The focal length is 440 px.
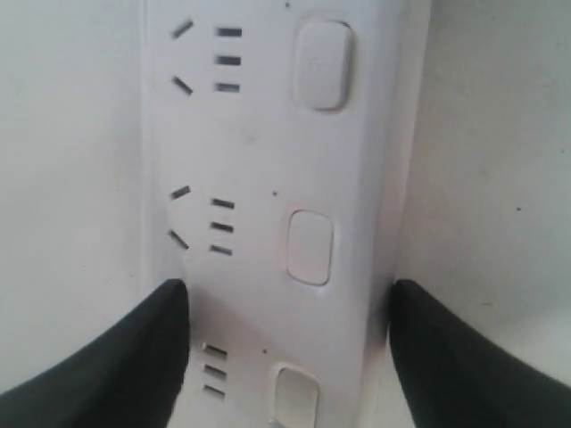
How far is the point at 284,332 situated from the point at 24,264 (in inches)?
5.66

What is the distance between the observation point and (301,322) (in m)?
0.11

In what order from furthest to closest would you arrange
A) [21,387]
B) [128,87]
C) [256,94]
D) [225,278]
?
[128,87] → [225,278] → [256,94] → [21,387]

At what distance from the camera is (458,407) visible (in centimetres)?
7.8

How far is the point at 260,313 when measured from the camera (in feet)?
0.37

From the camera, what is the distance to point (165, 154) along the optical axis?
0.360 ft

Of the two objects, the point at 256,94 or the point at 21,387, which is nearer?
the point at 21,387

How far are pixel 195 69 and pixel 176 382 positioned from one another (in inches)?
2.96

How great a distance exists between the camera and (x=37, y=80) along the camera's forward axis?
175mm

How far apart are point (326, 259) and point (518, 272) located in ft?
0.17

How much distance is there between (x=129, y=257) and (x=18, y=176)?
0.209 ft

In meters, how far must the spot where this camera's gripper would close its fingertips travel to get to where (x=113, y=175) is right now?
0.09

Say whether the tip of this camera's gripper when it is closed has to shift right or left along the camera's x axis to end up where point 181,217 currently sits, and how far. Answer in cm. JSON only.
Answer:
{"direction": "left", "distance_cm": 2.8}

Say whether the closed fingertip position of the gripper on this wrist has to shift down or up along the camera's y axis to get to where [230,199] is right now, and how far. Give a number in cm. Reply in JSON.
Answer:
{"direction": "up", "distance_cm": 3.1}

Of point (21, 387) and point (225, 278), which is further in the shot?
point (225, 278)

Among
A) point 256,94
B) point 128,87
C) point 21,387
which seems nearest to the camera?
point 21,387

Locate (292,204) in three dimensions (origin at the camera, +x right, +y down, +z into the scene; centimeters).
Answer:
(0.2, 0.2, 10.1)

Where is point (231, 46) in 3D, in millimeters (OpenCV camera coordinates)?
(-11, -31, 94)

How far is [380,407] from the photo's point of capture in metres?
0.14

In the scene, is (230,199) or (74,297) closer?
(230,199)

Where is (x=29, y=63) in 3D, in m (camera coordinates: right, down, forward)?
(-0.100, -0.052, 0.175)

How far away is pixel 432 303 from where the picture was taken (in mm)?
100

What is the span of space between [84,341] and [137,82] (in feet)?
0.37

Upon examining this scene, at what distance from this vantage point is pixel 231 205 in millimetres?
109

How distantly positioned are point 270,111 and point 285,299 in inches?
1.83

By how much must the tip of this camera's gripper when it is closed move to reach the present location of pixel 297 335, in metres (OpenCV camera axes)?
(0.002, 0.004, -0.009)

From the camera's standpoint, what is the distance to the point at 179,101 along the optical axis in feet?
0.35
